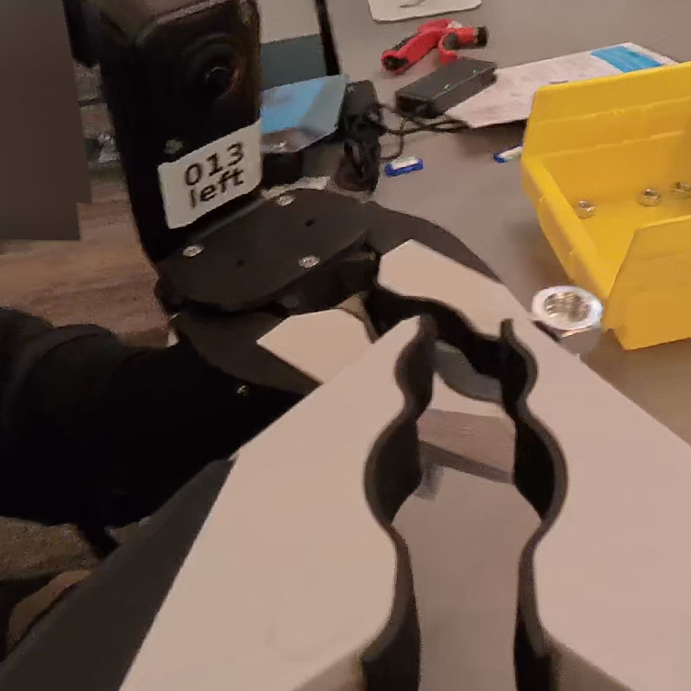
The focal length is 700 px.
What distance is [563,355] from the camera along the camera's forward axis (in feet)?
0.37

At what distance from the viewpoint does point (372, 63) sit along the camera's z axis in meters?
0.97

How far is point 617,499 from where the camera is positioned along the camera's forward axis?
0.269ft

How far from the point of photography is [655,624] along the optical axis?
6.6 centimetres

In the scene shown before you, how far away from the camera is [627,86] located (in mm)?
523

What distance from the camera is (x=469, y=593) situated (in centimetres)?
33.3

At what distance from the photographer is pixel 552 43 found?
923mm

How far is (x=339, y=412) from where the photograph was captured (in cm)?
10.4

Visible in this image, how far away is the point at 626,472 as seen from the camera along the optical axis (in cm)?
8.6
